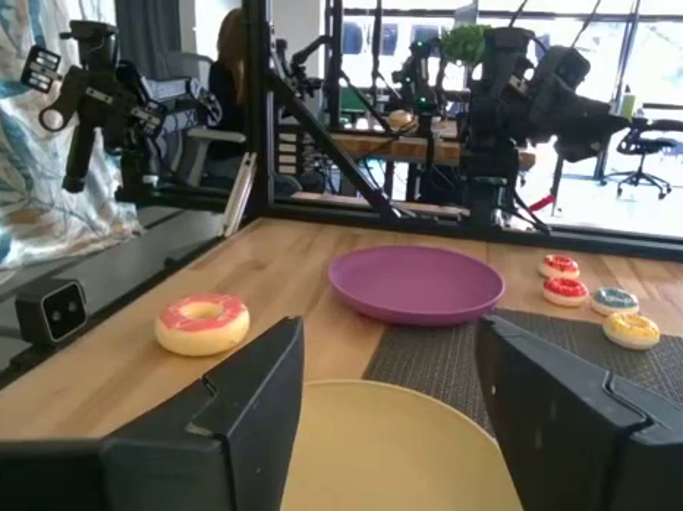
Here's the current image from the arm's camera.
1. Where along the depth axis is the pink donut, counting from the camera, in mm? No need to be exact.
approximately 420 millimeters
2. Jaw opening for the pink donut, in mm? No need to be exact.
approximately 81 millimeters
